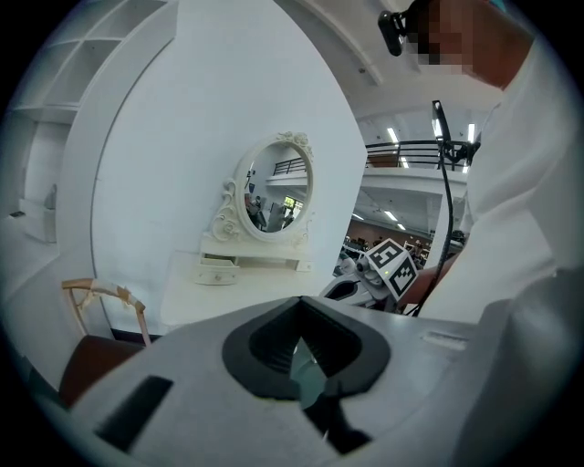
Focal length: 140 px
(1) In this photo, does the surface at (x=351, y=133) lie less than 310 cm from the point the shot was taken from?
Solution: yes
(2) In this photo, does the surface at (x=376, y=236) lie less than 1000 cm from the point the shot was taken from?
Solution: yes
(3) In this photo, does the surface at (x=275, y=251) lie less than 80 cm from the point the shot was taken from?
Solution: no
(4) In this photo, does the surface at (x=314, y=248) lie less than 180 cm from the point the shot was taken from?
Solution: yes
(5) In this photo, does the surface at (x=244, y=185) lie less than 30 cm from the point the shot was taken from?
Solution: no
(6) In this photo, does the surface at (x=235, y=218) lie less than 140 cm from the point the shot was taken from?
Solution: yes
